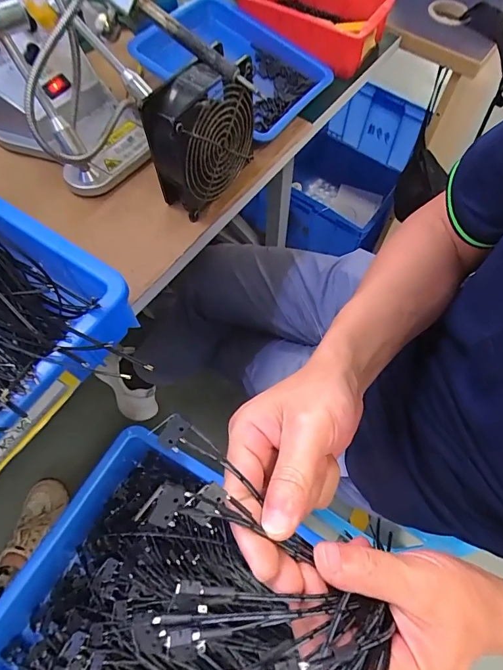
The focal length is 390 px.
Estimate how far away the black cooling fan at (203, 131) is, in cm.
39.7
